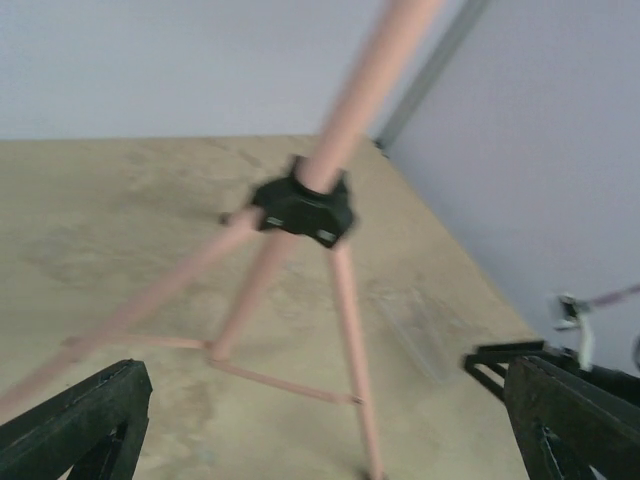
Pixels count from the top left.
(1) Can you tell how far the spot at (x=278, y=310) is from the camera? A rough figure will do.
Solution: 48 cm
(2) what is distance of the spot at (x=340, y=52) to the camera
A rough figure will do.
Solution: 65 cm
(3) how far the spot at (x=335, y=352) from the spot at (x=458, y=33)
A rough figure will do.
Solution: 63 cm
(4) The spot at (x=335, y=352) closer than the spot at (x=458, y=33)?
Solution: Yep
(5) Please compute the straight-line distance between the spot at (x=340, y=52) and the spot at (x=278, y=310). A rough figure will do.
Solution: 44 cm
(6) What's the camera's distance to the spot at (x=245, y=369)? A rough figure will do.
Solution: 42 cm
